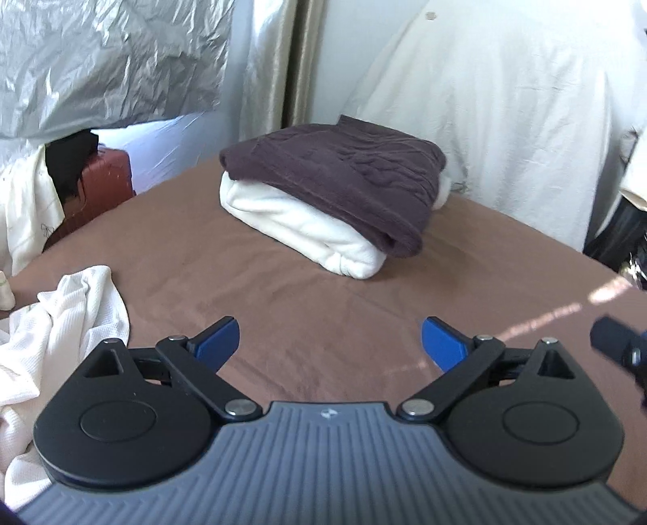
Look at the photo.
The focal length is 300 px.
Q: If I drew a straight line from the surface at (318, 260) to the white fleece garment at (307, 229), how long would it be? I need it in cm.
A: around 4.3 cm
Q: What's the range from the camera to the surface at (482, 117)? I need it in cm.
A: around 65.7 cm
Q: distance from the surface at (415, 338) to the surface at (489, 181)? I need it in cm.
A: around 60.9 cm
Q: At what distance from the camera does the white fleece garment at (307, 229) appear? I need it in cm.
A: around 35.4 cm
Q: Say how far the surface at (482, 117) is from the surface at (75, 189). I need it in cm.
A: around 93.1 cm
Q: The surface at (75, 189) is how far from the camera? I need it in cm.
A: around 37.3 cm
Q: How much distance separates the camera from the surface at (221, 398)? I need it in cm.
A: around 6.8 cm
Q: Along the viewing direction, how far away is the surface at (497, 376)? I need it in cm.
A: around 8.6 cm
